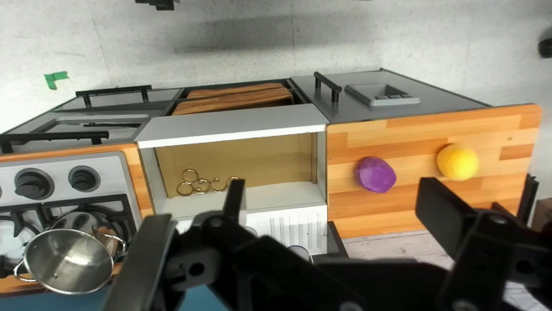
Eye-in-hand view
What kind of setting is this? It looks like a small or toy-style kitchen set up against a pale grey floor or wall.
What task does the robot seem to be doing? Possibly handling objects in a kitchen
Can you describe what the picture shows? A robot's dark gripper reaches over a kitchen unit with a stove, a metal pot, an open white compartment, and a wooden counter holding a purple object and a yellow one.
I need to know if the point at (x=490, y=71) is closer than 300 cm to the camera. yes
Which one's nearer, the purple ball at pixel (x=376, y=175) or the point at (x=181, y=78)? the purple ball at pixel (x=376, y=175)
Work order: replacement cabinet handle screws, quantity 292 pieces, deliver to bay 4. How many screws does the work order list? 292 pieces
